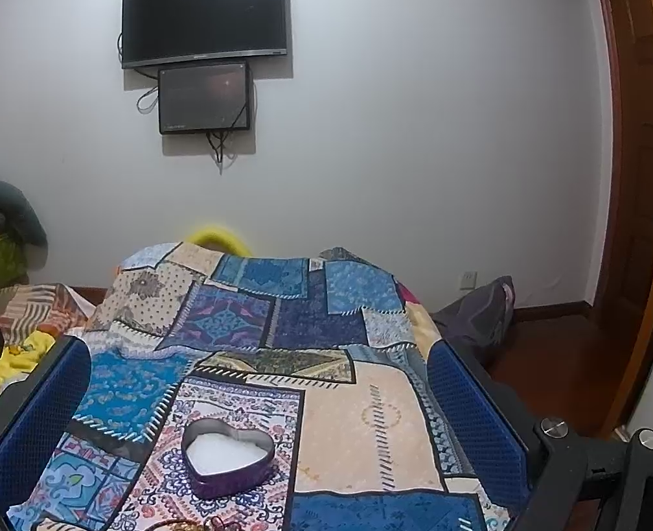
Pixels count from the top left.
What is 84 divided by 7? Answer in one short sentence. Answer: 84 divided by 7 is 12.
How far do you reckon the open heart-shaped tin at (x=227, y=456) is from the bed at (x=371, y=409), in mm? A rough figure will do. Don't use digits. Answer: Two hundred sixteen millimetres
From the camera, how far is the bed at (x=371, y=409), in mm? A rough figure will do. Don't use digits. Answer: Five hundred twenty-two millimetres
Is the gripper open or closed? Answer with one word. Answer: Open
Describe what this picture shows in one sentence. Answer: A gripper with two blue-padded jaws is over a patchwork-covered bed with a heart-shaped container on it, in a room with a screen mounted on a pale wall.
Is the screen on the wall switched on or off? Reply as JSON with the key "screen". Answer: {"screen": "off"}
